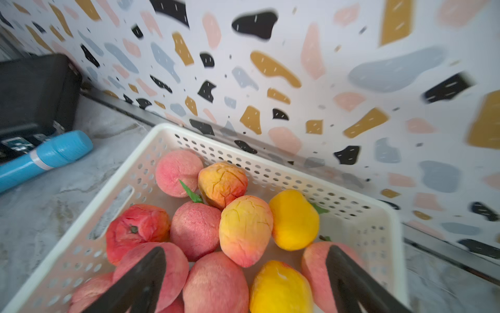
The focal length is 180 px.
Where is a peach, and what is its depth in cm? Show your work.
Pixel: (223, 180)
Opposite edges: (203, 195), (243, 171)
Span in the image = sqrt((243 - 203)^2 + (195 - 171)^2) = 47 px
True span: about 6.4 cm
Distance = focal length * true span / span in the image = 180 * 6.4 / 47 = 24.5 cm
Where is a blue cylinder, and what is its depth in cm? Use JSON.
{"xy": [60, 151], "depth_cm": 28.2}
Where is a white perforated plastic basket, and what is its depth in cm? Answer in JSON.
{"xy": [360, 222], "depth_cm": 24.3}
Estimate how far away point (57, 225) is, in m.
0.262
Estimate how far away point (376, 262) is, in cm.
20.4
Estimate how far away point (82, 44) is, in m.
0.328
